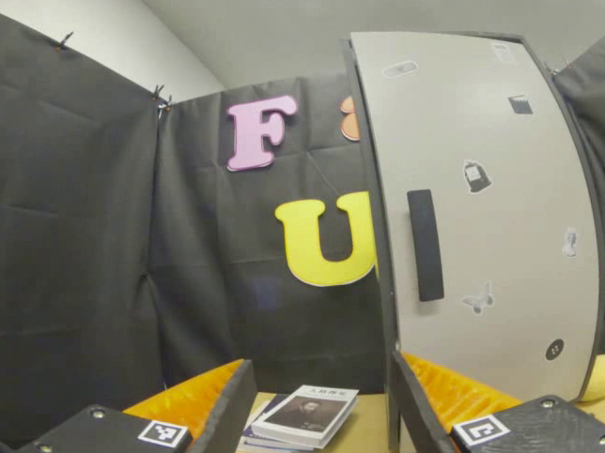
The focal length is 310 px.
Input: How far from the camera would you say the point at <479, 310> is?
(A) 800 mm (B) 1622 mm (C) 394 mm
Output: C
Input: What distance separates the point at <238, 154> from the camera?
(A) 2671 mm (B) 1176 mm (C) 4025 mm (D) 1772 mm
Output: B
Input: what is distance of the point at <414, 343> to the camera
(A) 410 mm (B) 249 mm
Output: A
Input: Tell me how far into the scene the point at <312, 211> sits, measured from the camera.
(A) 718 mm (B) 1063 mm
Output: B
